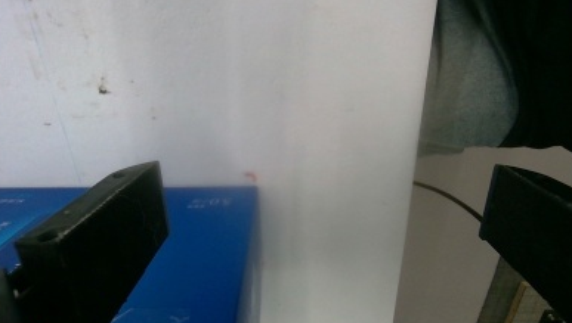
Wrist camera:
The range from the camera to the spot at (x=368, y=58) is 246 millimetres.
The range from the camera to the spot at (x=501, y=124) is 354 millimetres.
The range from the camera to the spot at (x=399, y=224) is 303 millimetres.
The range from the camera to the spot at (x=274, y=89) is 255 millimetres.
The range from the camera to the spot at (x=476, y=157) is 917 millimetres.
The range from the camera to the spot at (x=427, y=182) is 940 millimetres.
